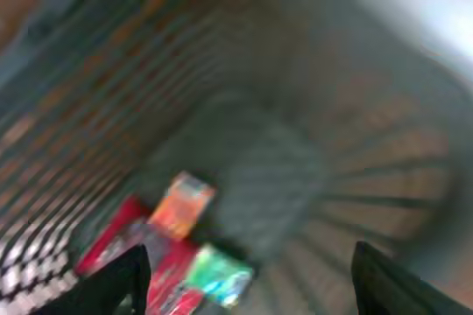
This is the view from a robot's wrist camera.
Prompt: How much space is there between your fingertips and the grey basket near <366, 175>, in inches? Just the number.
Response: 15.7

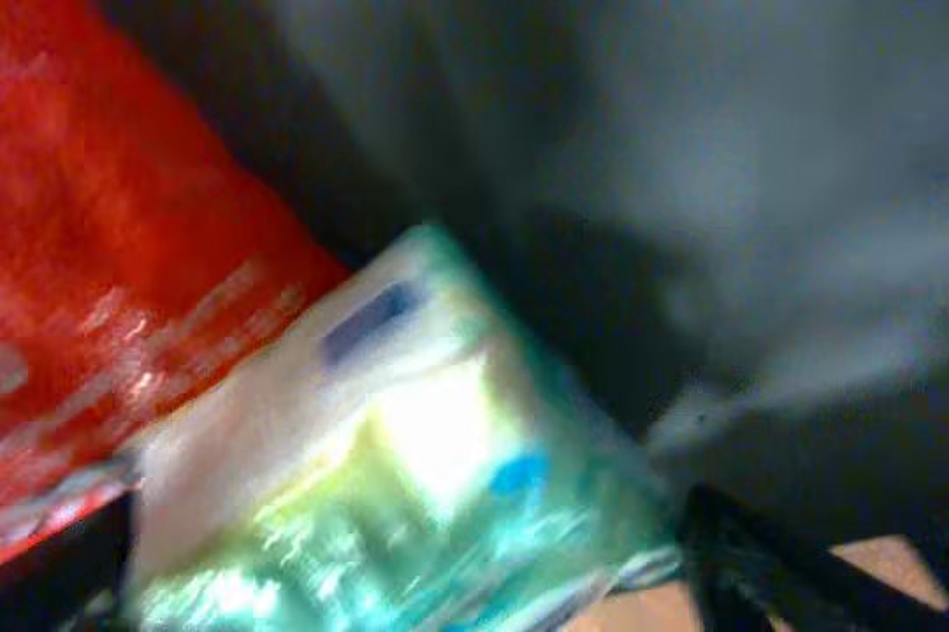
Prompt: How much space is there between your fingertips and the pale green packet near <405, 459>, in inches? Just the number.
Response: 1.2

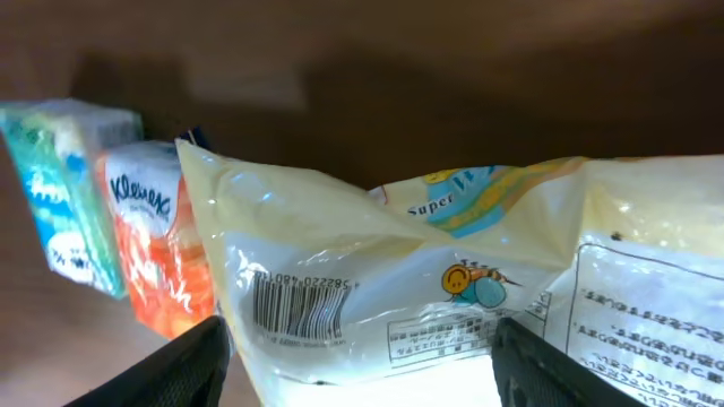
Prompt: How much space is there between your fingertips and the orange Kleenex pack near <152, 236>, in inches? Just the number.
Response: 3.3

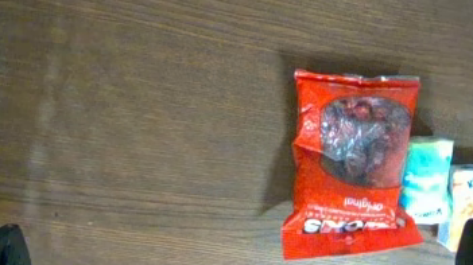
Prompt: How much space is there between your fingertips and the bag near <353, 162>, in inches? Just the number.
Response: 11.4

